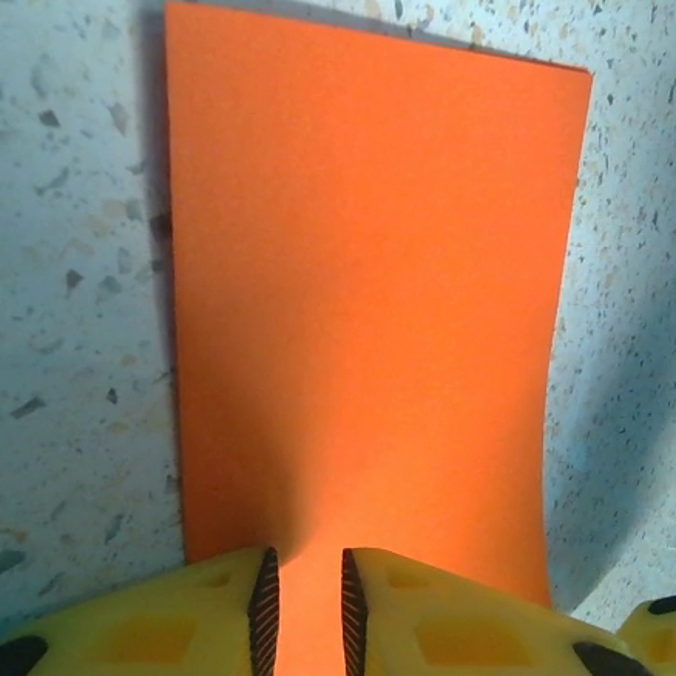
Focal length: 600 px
Find the gripper-frame vertical offset from the pointing axis to the paper at 361,295. In centimeters, please. Positive means up.
3.9
How far apart sideways are the gripper tips and the paper at 361,295, and in what direction? In centimeters, please. Use signs: + is right.
0.8
What's the approach distance from the fingertips to the paper at 361,295? In centimeters, please.
2.0
